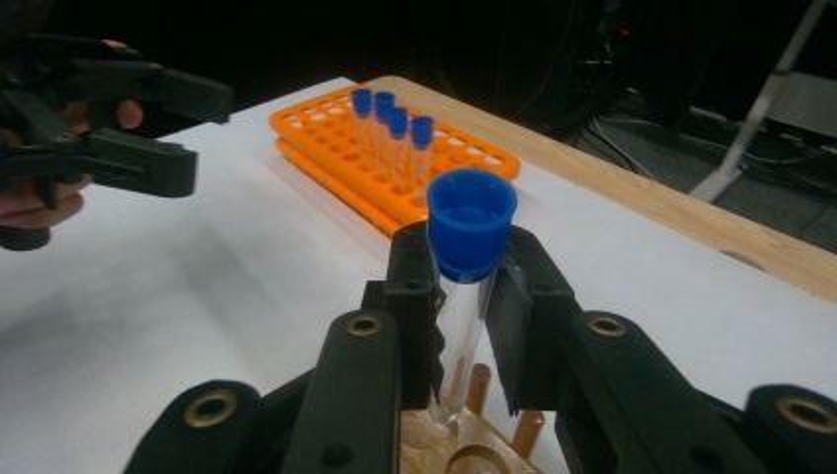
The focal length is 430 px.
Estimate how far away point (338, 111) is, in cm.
46.6
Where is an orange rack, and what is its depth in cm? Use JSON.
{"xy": [312, 125], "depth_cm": 43.2}
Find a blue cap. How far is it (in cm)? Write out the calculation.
Position in the image: (472, 198)
Opposite edges: (471, 168), (471, 281)
Size in pixels = 281 − 168 = 113 px
Real size ≈ 2.0 cm
Distance = focal length × real size / size in pixels = 430 × 2.0 / 113 = 7.6 cm
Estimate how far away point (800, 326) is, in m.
0.299
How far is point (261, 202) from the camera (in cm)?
41.3
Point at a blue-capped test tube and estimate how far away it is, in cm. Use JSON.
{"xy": [362, 93], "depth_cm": 32.3}
